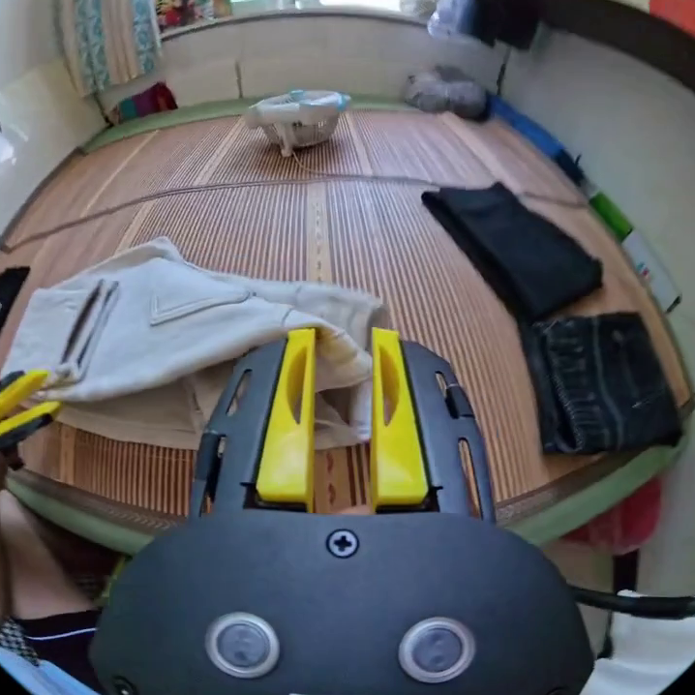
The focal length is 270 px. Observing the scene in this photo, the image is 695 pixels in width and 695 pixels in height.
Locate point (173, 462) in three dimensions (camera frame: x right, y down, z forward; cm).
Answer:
(-26.7, 18.0, 35.3)

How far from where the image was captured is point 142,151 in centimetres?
88.4

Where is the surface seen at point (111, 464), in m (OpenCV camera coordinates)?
(-0.399, 0.204, 0.336)

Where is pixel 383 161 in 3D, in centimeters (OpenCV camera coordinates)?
(13.0, -64.1, 81.0)

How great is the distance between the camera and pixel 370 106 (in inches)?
46.94

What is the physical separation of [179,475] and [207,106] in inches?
80.19

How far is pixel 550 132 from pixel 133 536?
2.343 metres

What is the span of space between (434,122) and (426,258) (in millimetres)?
1152

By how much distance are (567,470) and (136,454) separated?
2.453ft

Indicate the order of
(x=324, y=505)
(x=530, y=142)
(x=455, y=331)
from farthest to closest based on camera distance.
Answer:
(x=530, y=142) → (x=455, y=331) → (x=324, y=505)

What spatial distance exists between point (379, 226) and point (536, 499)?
0.645 metres

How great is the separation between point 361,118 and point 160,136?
107.6cm

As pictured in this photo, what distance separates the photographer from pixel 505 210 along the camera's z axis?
0.636 meters

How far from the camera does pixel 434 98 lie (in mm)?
1133

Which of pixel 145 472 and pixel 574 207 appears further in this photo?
pixel 574 207

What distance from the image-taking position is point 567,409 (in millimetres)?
371

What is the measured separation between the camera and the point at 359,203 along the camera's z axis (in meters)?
0.659

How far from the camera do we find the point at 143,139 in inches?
38.24

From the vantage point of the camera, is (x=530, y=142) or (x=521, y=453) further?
(x=530, y=142)

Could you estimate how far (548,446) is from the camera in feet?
1.250

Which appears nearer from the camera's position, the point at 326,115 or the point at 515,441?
the point at 515,441

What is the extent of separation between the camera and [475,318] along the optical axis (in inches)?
19.74

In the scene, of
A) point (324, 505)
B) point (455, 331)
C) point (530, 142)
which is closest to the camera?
point (324, 505)
